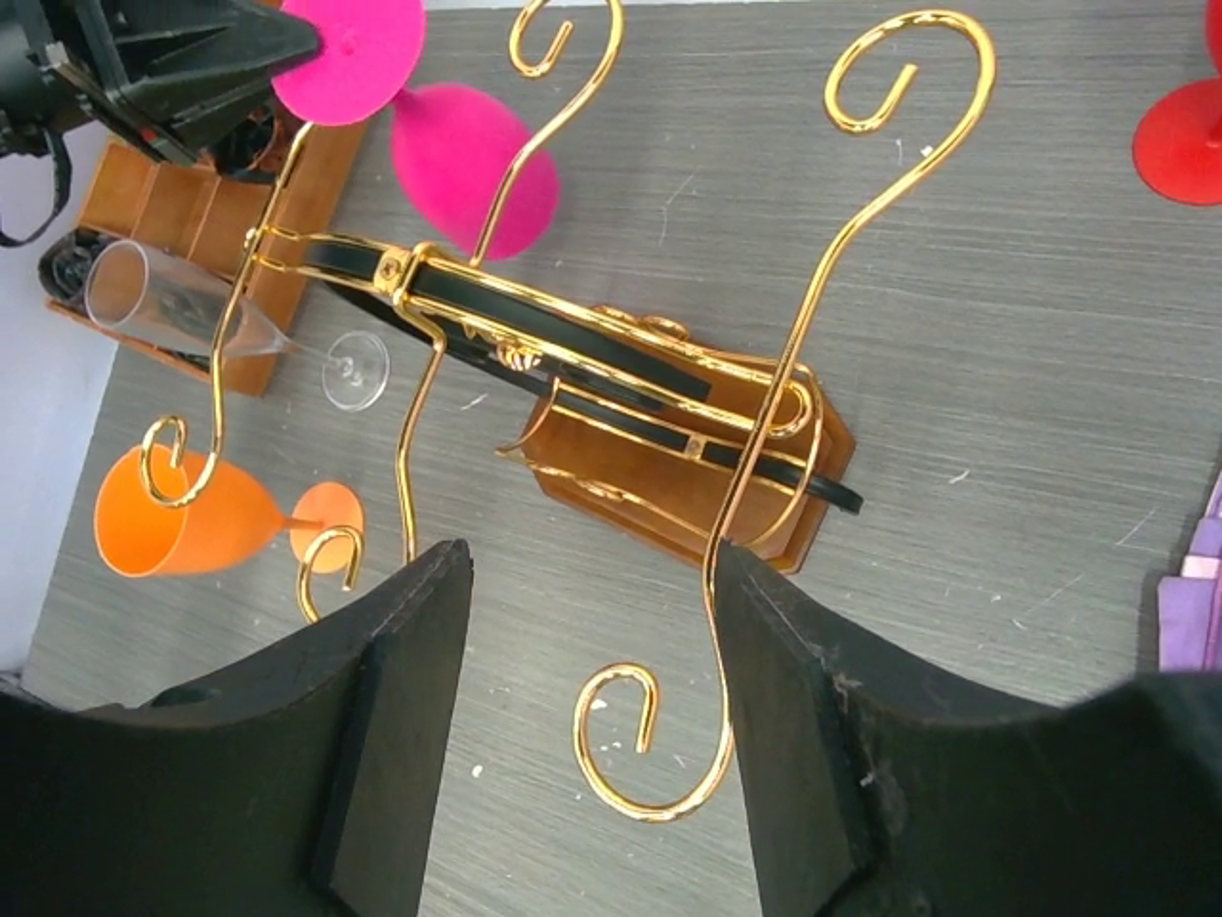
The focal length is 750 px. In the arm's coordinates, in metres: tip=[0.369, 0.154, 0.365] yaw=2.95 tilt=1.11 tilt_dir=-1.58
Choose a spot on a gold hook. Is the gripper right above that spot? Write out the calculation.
Gold hook: at (527, 153)
Where the gripper would land: (796, 601)
Error right in the image: about -0.113 m
Error up in the image: about 0.240 m
Image right, in the arm's axes = (cos(yaw), sin(yaw)) = (cos(2.95), sin(2.95)) = (-0.982, 0.190)
Image up, in the arm's axes = (-sin(yaw), cos(yaw)) = (-0.190, -0.982)
Move = error right * image right + error up * image up = -0.113 * (-0.982, 0.190) + 0.240 * (-0.190, -0.982) = (0.065, -0.257) m
Goal = tip + move = (0.369, 0.154) + (0.065, -0.257) = (0.434, -0.103) m
Length of the move = sqrt(0.065^2 + (-0.257)^2) = 0.265 m
Lined up (within 0.02 m)? 0.265 >= 0.02, so no
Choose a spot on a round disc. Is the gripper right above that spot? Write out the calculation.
Round disc: at (371, 37)
Where the gripper would land: (796, 601)
Error right in the image: about -0.130 m
Error up in the image: about 0.228 m
Image right, in the arm's axes = (cos(yaw), sin(yaw)) = (cos(2.95), sin(2.95)) = (-0.982, 0.190)
Image up, in the arm's axes = (-sin(yaw), cos(yaw)) = (-0.190, -0.982)
Move = error right * image right + error up * image up = -0.130 * (-0.982, 0.190) + 0.228 * (-0.190, -0.982) = (0.084, -0.249) m
Goal = tip + move = (0.369, 0.154) + (0.084, -0.249) = (0.453, -0.095) m
Length of the move = sqrt(0.084^2 + (-0.249)^2) = 0.263 m
Lined up (within 0.02 m)? 0.263 >= 0.02, so no
